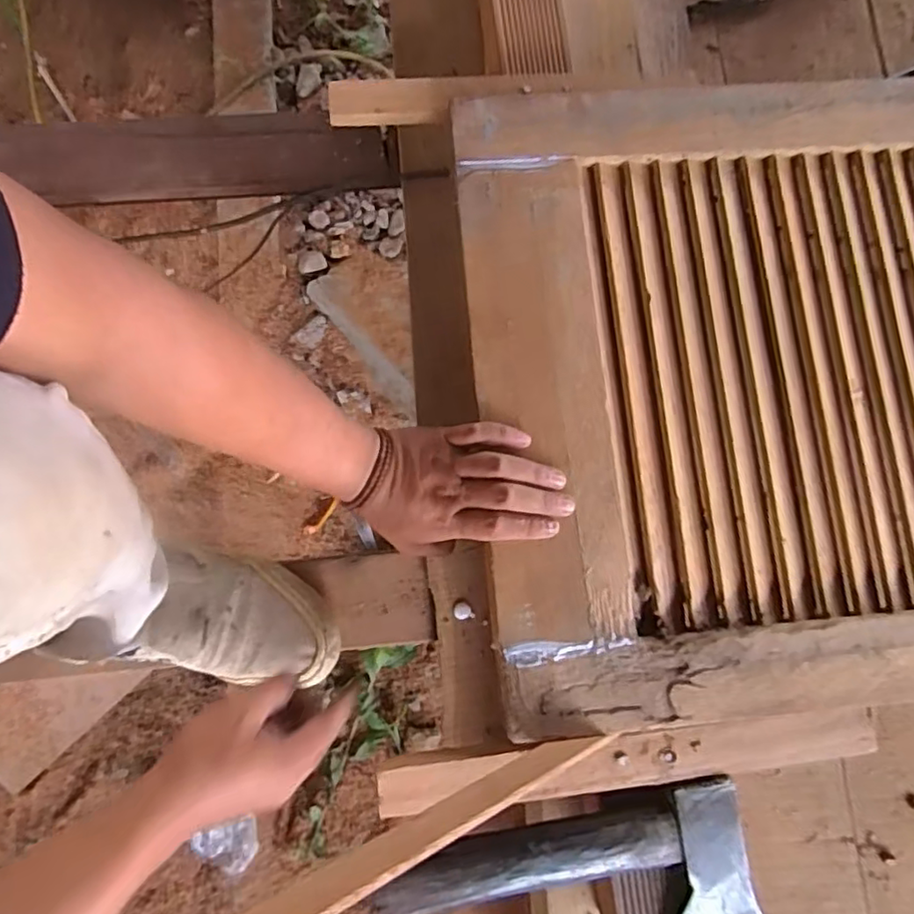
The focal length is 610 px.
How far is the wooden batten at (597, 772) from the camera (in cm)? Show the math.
Edges: (376, 788), (875, 727)
Real size ≈ 35.8 cm
Apparent size = √((875 − 376)² + (788 − 727)²) = 503 px
Depth = focal length × real size / apparent size = 610 × 35.8 / 503 = 43.4 cm
